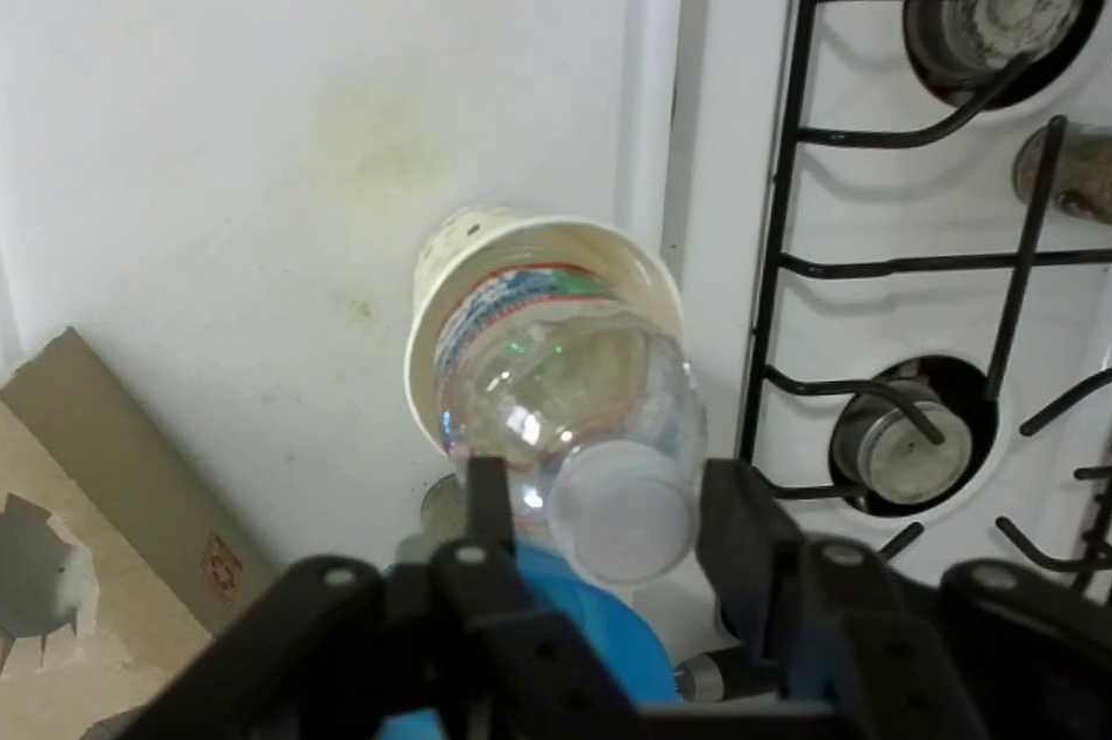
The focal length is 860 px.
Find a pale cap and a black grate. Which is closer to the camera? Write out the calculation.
Pale cap: at (624, 515), depth: about 16.5 cm
Black grate: at (910, 262), depth: about 39.7 cm
Depths: 16.5 < 39.7
Closer to the camera: pale cap
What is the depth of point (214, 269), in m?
0.34
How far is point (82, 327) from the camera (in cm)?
34.7
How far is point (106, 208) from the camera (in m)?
0.33
